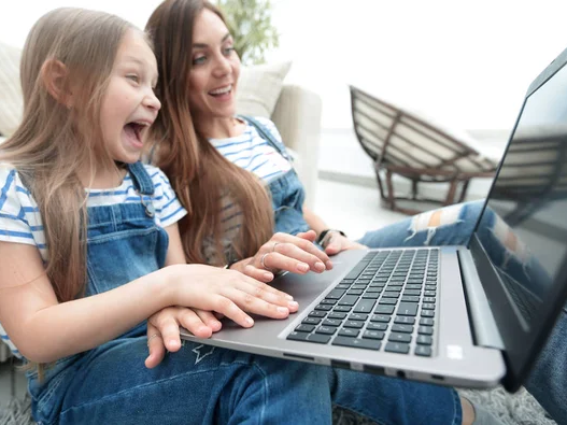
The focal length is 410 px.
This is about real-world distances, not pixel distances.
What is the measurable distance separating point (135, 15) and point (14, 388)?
2019 mm

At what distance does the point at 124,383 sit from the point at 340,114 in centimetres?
328

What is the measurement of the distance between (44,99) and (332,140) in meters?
3.16

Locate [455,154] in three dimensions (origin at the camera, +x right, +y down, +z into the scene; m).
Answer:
(0.85, -0.29, 2.03)

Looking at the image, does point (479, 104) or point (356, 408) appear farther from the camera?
point (479, 104)

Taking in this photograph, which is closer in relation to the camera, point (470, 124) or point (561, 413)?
point (561, 413)

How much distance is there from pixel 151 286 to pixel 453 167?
200cm

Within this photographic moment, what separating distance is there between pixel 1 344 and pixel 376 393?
0.70 metres

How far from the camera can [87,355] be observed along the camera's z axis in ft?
1.59

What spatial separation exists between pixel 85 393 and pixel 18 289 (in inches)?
5.4

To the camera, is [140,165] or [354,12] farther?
[354,12]

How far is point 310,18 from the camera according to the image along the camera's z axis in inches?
136

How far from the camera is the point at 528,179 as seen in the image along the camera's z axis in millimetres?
465

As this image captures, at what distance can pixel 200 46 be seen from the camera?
81 centimetres

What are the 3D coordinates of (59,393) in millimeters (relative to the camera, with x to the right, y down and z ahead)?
(-266, 215, 472)

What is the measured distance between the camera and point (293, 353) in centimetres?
32

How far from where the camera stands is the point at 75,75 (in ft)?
1.82

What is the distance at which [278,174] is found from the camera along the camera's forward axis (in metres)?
0.90

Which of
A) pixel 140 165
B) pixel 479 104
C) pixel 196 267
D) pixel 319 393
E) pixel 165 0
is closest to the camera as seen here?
pixel 319 393

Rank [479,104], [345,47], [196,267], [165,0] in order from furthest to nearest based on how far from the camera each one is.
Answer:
[345,47] > [479,104] > [165,0] > [196,267]

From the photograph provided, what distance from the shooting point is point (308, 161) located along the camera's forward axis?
1462mm

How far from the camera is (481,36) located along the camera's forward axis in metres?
2.50

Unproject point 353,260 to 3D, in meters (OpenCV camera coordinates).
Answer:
(0.11, 0.08, 0.67)
